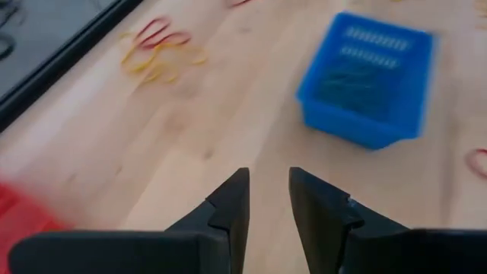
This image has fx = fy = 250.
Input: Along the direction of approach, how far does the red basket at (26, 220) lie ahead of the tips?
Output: 11 cm
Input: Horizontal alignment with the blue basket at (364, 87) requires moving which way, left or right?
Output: Right
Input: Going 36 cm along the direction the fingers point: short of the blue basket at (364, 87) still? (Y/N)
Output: N
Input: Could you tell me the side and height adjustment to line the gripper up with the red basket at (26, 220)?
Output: 23 cm left, 10 cm down
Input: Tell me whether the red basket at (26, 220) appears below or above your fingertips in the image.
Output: Below
